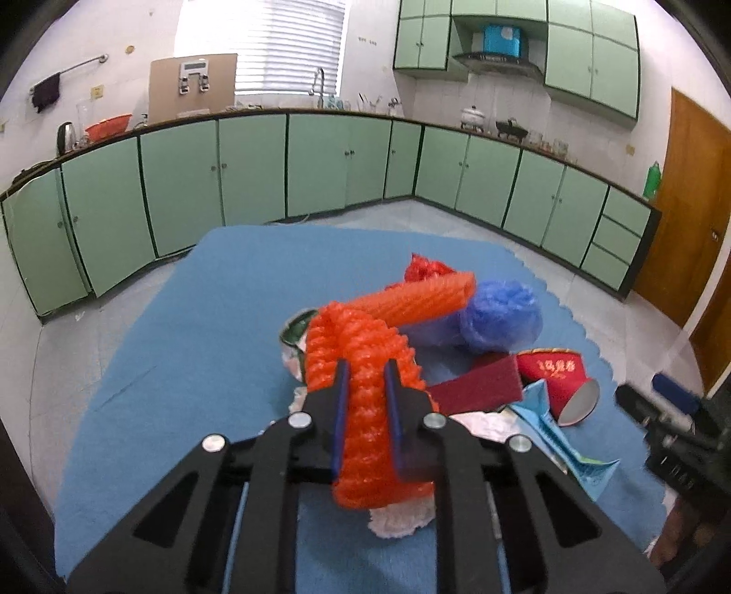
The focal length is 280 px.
Looking at this photo, is the surface at (523, 423) farther from the camera than the surface at (164, 111)? (yes/no)
Answer:
No.
Let me know the depth of the surface at (419, 74).
Answer:
About 2.24 metres.
the surface at (172, 262) further from lens than the surface at (601, 370)
(yes/no)
Answer:
Yes.
What's the distance from my viewpoint to the surface at (599, 258)?
Answer:
About 1.55 metres.
Let me know the depth of the surface at (170, 244).
Answer:
About 1.26 metres.
